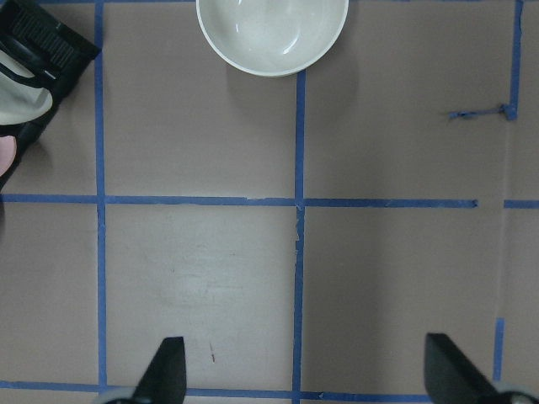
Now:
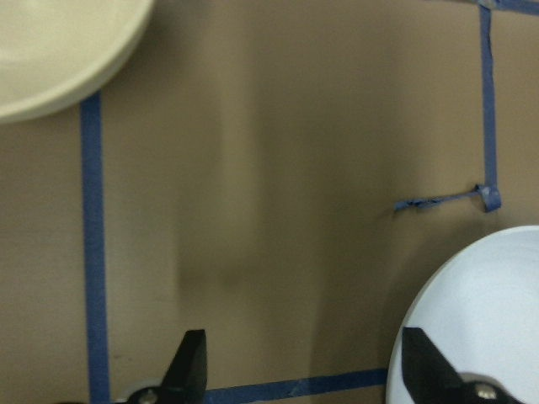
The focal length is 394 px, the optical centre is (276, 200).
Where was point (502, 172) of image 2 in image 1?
[520, 97]
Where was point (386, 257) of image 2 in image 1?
[442, 141]
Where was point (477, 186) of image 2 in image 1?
[503, 105]
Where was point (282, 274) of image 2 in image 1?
[385, 146]
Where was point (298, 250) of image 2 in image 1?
[394, 135]
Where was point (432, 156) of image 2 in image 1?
[474, 87]
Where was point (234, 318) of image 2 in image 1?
[359, 166]
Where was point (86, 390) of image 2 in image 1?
[292, 190]
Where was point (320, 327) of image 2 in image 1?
[403, 175]
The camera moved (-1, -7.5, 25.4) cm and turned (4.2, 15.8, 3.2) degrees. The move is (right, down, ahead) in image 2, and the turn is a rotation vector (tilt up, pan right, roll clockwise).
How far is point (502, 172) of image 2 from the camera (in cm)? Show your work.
In image 1: (520, 97)
Lens distortion: small
With the camera's turn undone = (520, 97) rotated by (-4.2, -15.8, -3.2) degrees = (382, 128)
Parallax in x = 382 - 502 = -120 px
Pixels from centre = 382 - 276 = 106 px
Depth = (focal length × move right - pixels from centre × move ahead) / parallax = (394 × (-1) - 106 × 25.4) / (-120) = (-394 - 2692.4) / (-120) = -3086.4 / (-120) = 25.7 cm
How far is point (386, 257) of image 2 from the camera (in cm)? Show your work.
In image 1: (442, 141)
Lens distortion: small
With the camera's turn undone = (442, 141) rotated by (-4.2, -15.8, -3.2) degrees = (321, 168)
Parallax in y = 168 - 257 = -89 px
Pixels from centre = 168 - 200 = -32 px
Depth = (focal length × move down - pixels from centre × move ahead) / parallax = (394 × (-7.5) - (-32) × 25.4) / (-89) = (-2955 - (-812.8)) / (-89) = -2142.2 / (-89) = 24.1 cm
